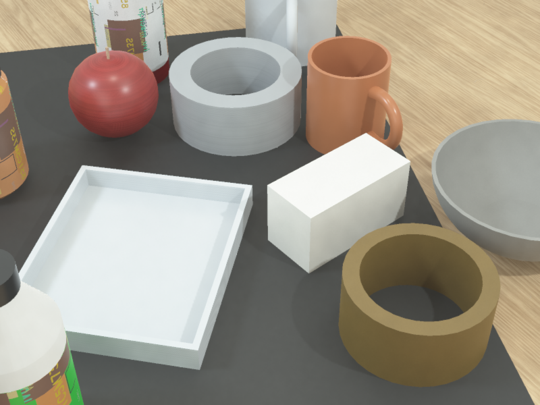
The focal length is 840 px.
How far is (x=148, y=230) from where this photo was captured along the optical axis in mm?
623

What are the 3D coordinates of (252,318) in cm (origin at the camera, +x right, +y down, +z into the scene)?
(-1.1, 7.7, 56.1)

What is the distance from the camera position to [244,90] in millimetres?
765

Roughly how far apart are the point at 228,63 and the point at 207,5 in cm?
17.9

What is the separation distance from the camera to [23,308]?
0.410 meters

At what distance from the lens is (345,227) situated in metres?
0.593

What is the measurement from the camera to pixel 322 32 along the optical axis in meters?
0.790

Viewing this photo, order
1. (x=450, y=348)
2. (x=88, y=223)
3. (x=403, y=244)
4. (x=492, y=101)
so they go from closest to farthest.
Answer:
(x=450, y=348) < (x=403, y=244) < (x=88, y=223) < (x=492, y=101)

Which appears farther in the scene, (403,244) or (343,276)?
(403,244)

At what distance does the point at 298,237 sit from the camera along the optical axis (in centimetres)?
58.2

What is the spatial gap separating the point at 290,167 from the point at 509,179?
172 mm

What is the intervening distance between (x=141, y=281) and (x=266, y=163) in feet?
0.528

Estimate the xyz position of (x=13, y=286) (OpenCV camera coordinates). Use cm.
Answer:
(-12.2, 4.0, 40.0)

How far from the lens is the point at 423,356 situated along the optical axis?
1.634ft

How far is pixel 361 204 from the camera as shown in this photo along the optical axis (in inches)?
23.28

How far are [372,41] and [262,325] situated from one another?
10.43 inches
